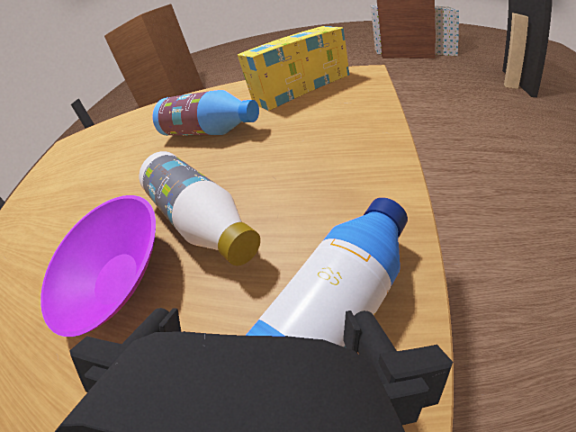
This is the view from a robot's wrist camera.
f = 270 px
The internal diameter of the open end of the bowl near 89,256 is 149 mm.
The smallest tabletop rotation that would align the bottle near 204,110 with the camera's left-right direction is 24°.
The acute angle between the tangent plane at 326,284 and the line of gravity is 88°.
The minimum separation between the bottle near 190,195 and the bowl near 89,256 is 8 mm.
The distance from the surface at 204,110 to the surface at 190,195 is 175 mm.
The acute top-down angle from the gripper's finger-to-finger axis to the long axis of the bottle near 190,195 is 46°.
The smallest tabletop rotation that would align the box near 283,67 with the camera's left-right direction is 34°.
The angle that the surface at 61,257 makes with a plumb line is 41°.
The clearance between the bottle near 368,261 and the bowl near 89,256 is 94 mm.
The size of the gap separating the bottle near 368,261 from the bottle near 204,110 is 207 mm.
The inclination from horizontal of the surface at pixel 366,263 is 26°.
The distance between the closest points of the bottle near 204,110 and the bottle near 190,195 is 69 mm.
